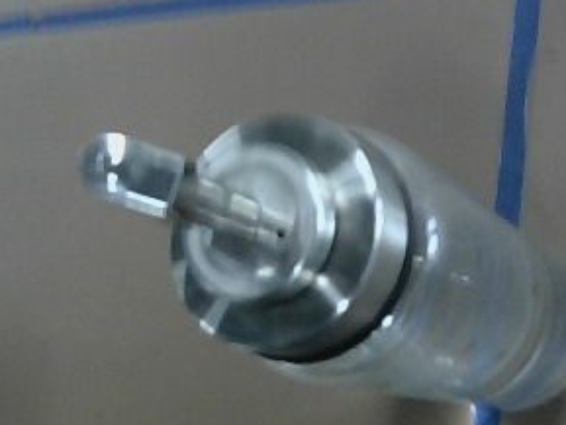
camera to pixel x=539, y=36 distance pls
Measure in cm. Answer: ~34 cm
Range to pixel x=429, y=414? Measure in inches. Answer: ~13 in
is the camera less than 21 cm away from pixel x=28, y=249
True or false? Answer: false
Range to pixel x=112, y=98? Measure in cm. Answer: ~43 cm
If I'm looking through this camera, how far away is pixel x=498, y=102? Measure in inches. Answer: ~13 in
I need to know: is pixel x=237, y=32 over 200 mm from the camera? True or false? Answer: true
